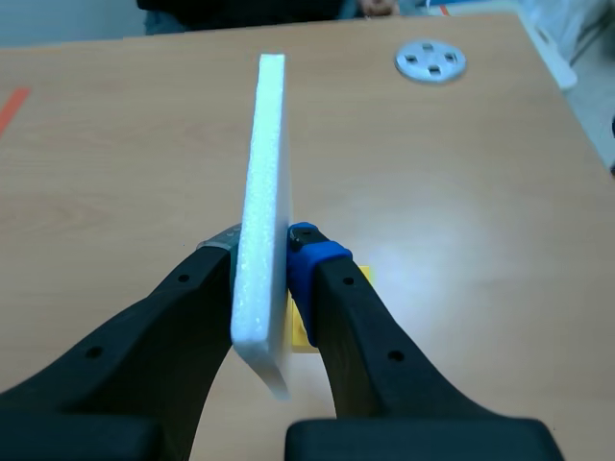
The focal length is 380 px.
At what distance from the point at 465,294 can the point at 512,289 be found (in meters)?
0.036

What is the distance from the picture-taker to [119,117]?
40.2 cm

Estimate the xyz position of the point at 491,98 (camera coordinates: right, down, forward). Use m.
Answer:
(0.184, -0.135, 0.386)

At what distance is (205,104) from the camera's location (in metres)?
0.407

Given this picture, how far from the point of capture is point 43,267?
0.307m

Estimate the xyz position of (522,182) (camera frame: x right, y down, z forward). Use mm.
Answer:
(185, -40, 330)

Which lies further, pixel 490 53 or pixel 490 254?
pixel 490 53

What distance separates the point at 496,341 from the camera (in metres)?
0.259

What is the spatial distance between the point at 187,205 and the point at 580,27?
1759mm

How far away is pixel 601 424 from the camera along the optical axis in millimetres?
231

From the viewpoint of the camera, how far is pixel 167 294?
8.3 centimetres

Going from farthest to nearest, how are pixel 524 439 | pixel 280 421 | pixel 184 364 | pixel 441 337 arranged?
pixel 441 337
pixel 280 421
pixel 184 364
pixel 524 439

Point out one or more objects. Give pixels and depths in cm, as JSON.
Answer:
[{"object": "white leaf card", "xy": [270, 134], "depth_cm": 9.6}]

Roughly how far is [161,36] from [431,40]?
1.114 feet

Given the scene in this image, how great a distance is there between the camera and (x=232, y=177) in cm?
34.9

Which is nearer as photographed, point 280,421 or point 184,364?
point 184,364

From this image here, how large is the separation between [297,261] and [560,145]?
13.75 inches

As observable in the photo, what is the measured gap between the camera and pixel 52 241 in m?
0.320
